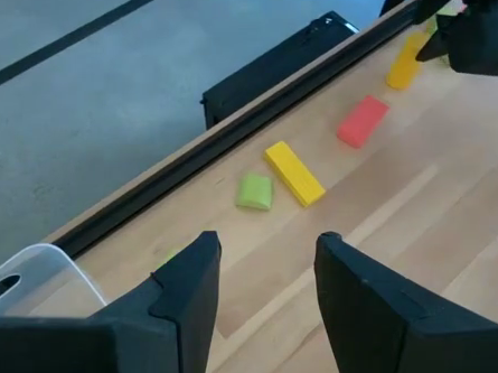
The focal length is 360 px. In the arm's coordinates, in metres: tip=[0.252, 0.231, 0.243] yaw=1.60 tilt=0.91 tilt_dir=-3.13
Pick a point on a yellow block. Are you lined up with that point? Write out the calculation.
Yellow block: pixel (302, 184)
Spot straight below the gripper: (236, 357)
Gap right in the image ≈ 0.067 m
Gap up in the image ≈ 0.158 m
Image right, in the arm's axes = (cos(yaw), sin(yaw)) = (cos(1.60), sin(1.60)) = (-0.029, 1.000)
Image up, in the arm's axes = (-sin(yaw), cos(yaw)) = (-1.000, -0.029)
Move = gap right × image right + gap up × image up = 0.067 × (-0.029, 1.000) + 0.158 × (-1.000, -0.029) = (-0.160, 0.062) m
New position = tip + move = (0.252, 0.231) + (-0.160, 0.062) = (0.092, 0.293) m
Distance to move = √((-0.160)² + 0.062²) = 0.172 m
Lined up (within 0.02 m)? 0.172 ≥ 0.02, so no
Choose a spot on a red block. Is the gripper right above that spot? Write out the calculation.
Red block: pixel (359, 123)
Spot straight below the gripper: (236, 357)
Gap right in the image ≈ 0.135 m
Gap up in the image ≈ 0.231 m
Image right, in the arm's axes = (cos(yaw), sin(yaw)) = (cos(1.60), sin(1.60)) = (-0.029, 1.000)
Image up, in the arm's axes = (-sin(yaw), cos(yaw)) = (-1.000, -0.029)
Move = gap right × image right + gap up × image up = 0.135 × (-0.029, 1.000) + 0.231 × (-1.000, -0.029) = (-0.235, 0.128) m
New position = tip + move = (0.252, 0.231) + (-0.235, 0.128) = (0.017, 0.359) m
Distance to move = √((-0.235)² + 0.128²) = 0.268 m
Lined up (within 0.02 m)? 0.268 ≥ 0.02, so no
